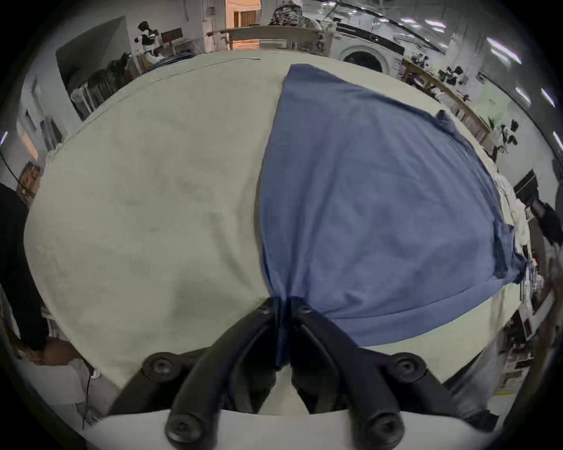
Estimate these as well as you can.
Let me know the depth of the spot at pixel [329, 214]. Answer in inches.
5.7 inches.

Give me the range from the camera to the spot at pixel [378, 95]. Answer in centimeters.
25.8 centimeters.

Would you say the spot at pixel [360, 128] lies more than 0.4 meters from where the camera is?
No.

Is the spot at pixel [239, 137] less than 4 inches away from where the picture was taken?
No.

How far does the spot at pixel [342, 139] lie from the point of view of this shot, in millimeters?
187 millimeters.

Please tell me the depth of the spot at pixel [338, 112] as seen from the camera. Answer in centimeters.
20.6 centimeters.

